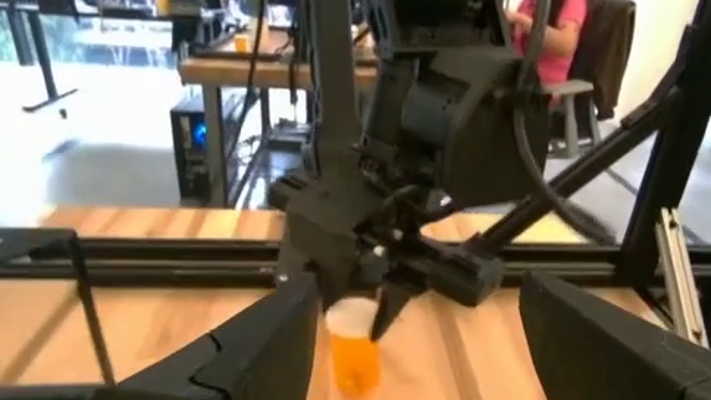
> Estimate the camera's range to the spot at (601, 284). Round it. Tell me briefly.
Roughly 2 feet from the viewpoint.
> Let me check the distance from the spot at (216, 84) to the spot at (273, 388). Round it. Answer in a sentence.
It's about 6 feet.
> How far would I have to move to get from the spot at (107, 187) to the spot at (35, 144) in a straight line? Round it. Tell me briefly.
Roughly 3 feet.
